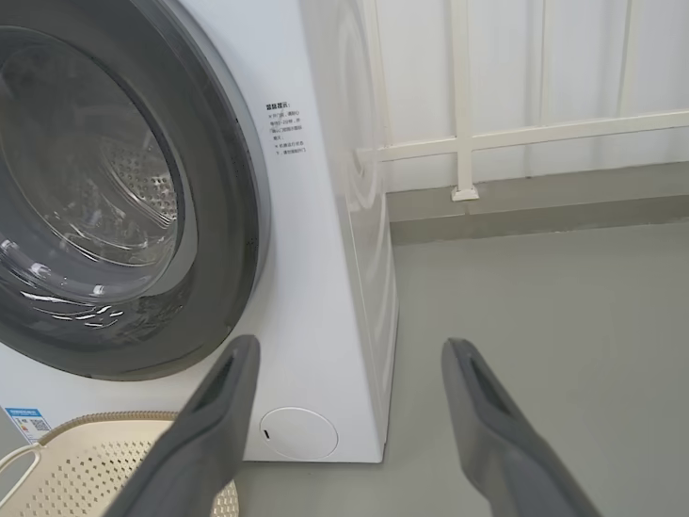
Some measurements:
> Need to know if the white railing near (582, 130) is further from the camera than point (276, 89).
yes
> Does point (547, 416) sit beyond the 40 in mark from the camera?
no
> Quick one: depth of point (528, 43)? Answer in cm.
104.8 cm
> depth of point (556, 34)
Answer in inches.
40.7 in
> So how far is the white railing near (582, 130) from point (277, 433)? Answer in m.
0.955 m
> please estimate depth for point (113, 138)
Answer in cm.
46.8 cm
